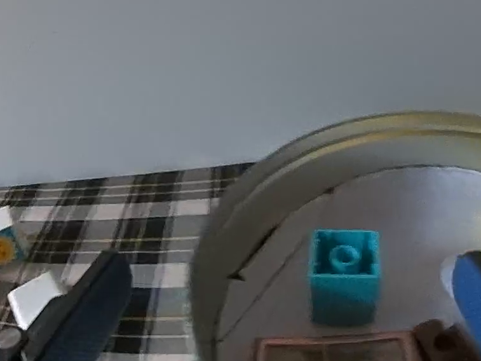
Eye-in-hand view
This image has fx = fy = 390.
the teal hollow toy block @ column 342, row 255 width (millimeters): 31
greater camera distance (the teal hollow toy block @ column 342, row 255, the small sun-printed box): small sun-printed box
distance between the small sun-printed box @ column 0, row 241 and the teal hollow toy block @ column 342, row 255 (millimeters): 230
